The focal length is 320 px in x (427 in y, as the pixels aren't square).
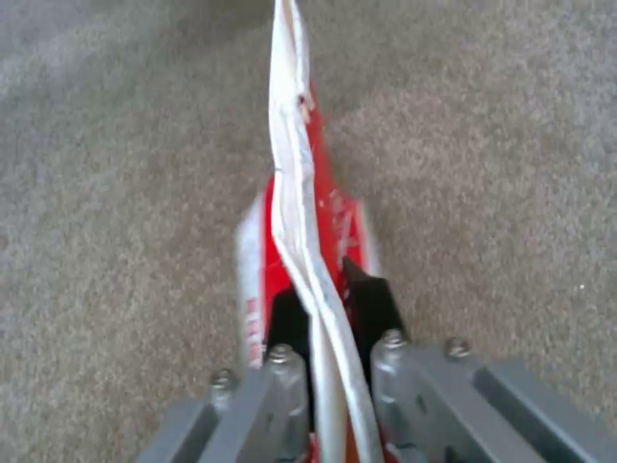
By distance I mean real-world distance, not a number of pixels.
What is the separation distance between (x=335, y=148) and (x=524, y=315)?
11.9 centimetres

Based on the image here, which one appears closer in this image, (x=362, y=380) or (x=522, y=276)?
(x=362, y=380)

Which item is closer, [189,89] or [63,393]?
[63,393]

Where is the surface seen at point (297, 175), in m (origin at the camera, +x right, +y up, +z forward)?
(-0.004, 0.014, 0.113)

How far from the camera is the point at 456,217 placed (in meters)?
0.169

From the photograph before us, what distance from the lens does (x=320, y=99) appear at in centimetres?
21.5

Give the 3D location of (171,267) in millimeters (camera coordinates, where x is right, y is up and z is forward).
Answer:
(-79, -17, 180)

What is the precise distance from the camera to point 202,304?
0.168 m

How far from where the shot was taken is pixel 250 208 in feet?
0.619

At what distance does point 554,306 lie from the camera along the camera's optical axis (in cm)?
14.5

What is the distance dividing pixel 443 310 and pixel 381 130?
0.301 feet

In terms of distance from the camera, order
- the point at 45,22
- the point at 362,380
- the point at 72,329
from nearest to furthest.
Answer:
1. the point at 362,380
2. the point at 72,329
3. the point at 45,22

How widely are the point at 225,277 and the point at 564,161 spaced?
0.638 ft

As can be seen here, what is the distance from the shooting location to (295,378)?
3.17 inches

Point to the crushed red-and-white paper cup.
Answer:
[303, 218]

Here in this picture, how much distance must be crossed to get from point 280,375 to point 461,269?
0.115 meters

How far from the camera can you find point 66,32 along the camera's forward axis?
292 mm

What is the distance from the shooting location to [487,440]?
5.4 cm
